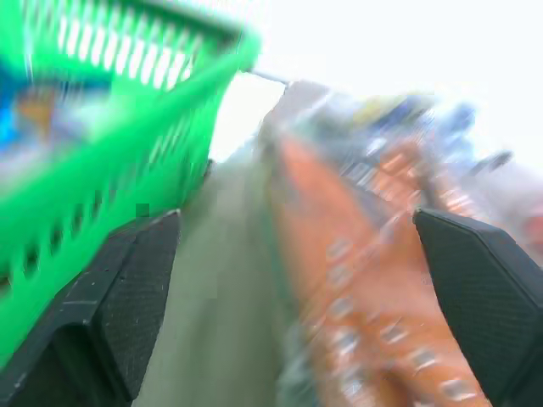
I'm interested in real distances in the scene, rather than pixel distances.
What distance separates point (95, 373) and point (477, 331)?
0.08 meters

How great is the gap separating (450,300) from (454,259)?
0.01 meters

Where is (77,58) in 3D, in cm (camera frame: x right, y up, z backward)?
(-16.8, 12.7, -28.7)

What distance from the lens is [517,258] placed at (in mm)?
68

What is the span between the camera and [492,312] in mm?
68

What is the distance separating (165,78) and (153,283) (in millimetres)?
242

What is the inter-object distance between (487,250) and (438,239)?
0.065 ft

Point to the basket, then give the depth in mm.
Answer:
(51, 109), 269 mm

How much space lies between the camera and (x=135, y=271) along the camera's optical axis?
0.224ft

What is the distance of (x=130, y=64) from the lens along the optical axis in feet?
0.93

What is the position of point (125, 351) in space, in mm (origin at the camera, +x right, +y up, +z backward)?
(-28, -29, -65)

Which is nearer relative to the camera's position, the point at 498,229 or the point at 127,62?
the point at 498,229

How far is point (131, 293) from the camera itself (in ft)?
0.22

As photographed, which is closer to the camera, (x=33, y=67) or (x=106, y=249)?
(x=106, y=249)

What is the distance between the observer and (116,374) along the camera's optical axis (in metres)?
0.06

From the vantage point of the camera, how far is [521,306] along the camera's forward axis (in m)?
0.06

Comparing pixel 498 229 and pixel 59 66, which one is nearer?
pixel 498 229

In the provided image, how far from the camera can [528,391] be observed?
0.209ft
